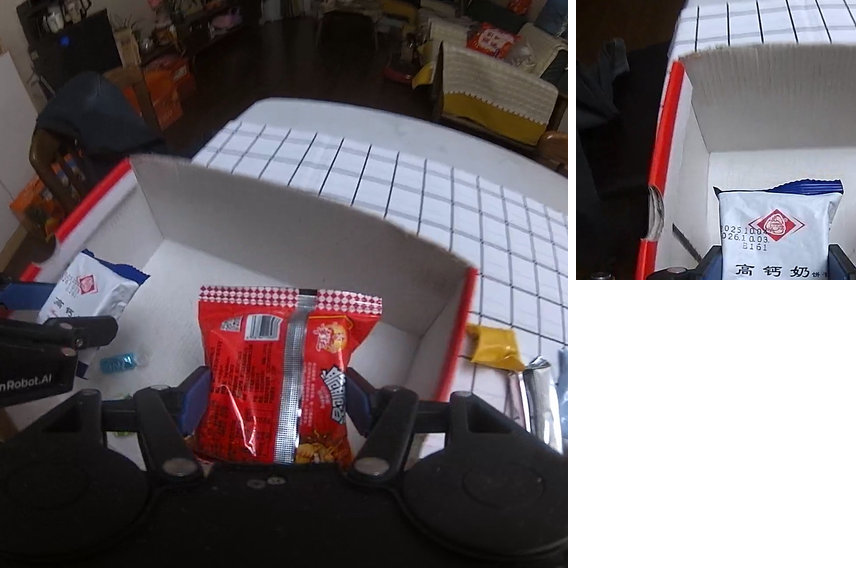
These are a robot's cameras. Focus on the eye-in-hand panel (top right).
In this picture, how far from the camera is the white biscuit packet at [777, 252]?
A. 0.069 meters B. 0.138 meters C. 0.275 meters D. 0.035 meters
B.

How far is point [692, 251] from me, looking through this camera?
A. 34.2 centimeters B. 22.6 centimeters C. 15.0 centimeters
B.

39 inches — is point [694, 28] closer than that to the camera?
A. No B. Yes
B.

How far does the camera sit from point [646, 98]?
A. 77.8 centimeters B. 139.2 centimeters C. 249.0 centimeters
A.

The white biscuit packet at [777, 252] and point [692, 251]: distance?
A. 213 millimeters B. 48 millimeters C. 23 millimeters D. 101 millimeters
D.

